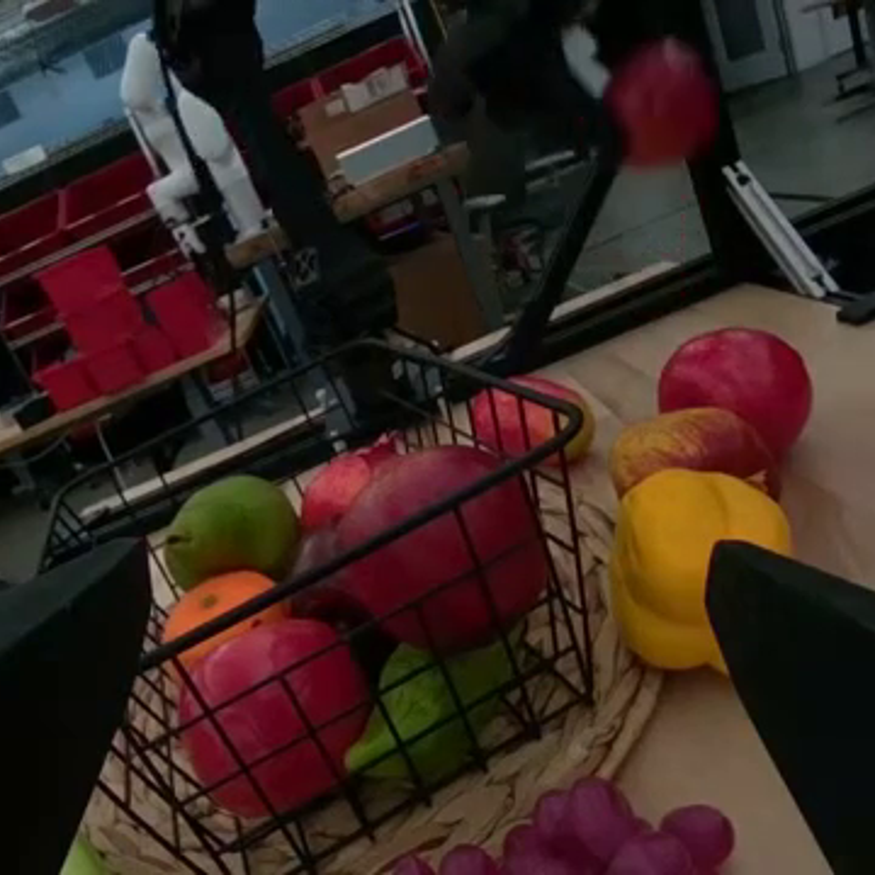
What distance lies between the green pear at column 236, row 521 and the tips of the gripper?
0.346 meters
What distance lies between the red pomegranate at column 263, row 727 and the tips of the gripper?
0.213 meters
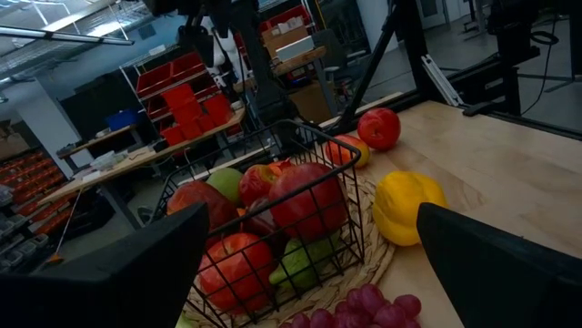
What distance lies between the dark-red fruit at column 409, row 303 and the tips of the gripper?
0.174 meters
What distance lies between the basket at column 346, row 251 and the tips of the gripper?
0.249 meters
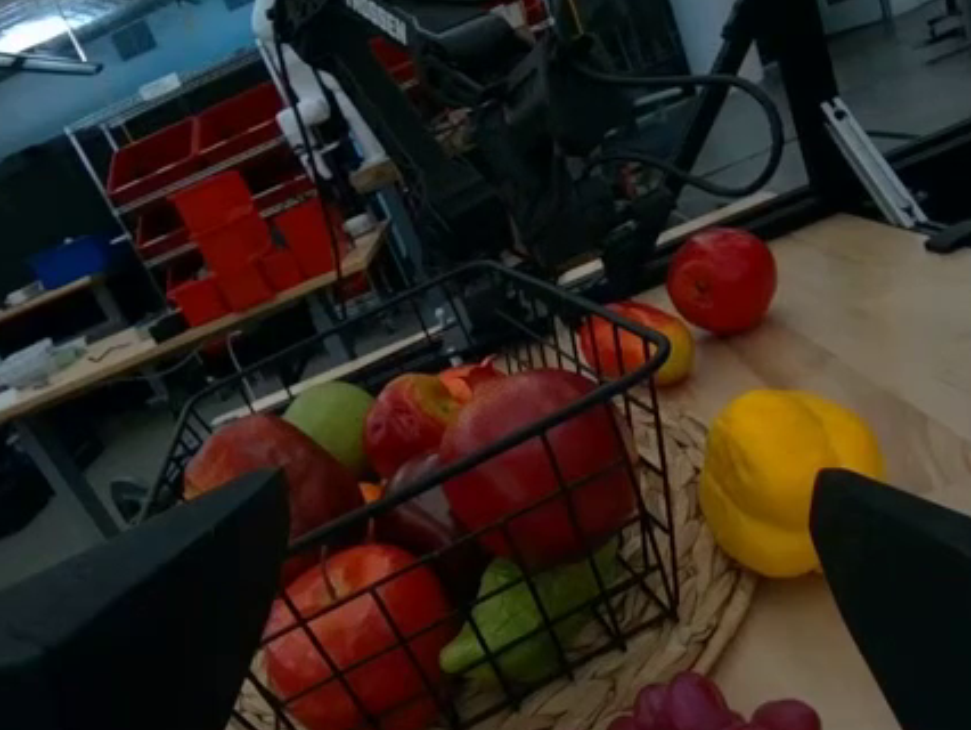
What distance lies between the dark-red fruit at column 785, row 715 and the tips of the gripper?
0.175 meters
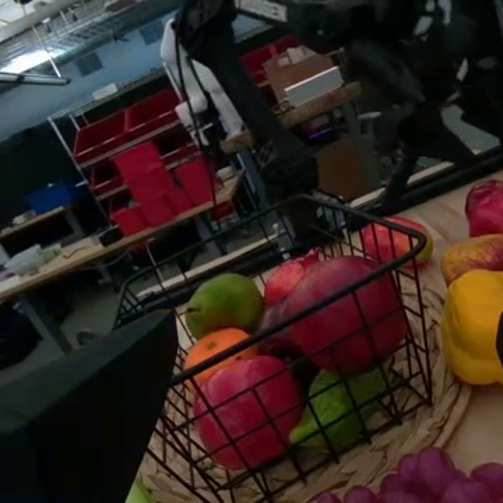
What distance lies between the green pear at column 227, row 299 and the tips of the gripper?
0.346 meters
